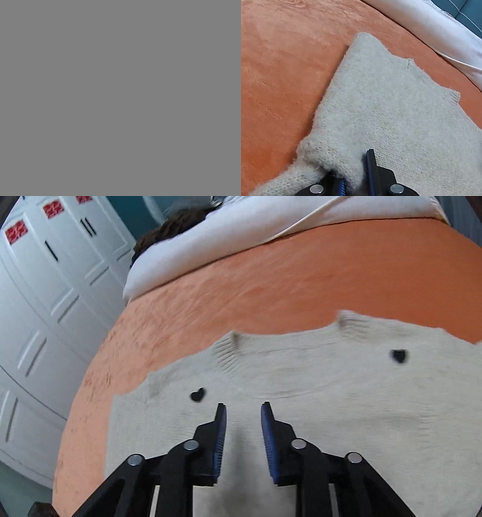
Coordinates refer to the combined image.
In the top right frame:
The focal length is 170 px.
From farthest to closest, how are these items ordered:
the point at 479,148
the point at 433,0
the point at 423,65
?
the point at 433,0, the point at 423,65, the point at 479,148

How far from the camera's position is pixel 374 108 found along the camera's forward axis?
159 mm

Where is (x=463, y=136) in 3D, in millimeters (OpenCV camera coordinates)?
(150, 53, 219)

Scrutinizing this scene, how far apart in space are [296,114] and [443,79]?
393 millimetres

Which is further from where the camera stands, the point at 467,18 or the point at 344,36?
the point at 467,18

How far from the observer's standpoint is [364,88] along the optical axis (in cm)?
17.0

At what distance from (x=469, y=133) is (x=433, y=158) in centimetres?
12.5

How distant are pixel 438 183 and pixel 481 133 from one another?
19.4cm

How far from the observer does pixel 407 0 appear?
1.910 feet

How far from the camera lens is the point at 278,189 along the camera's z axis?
0.072 metres

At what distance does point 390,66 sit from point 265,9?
0.194 meters

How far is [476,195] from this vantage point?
0.501 ft

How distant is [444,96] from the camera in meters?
0.263

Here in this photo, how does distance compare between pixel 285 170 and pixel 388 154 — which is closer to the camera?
pixel 285 170

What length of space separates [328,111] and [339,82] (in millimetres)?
42

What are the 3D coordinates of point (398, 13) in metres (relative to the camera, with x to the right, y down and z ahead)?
(0.140, -0.322, 0.593)

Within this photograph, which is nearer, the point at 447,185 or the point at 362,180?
the point at 362,180

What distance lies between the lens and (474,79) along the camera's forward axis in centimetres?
71.8

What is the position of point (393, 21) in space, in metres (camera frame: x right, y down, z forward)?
(0.118, -0.285, 0.594)

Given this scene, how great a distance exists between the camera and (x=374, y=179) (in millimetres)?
85

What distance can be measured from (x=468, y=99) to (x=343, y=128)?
1.501ft

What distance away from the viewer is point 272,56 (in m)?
0.139

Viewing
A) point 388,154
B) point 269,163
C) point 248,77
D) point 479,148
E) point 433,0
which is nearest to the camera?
point 269,163
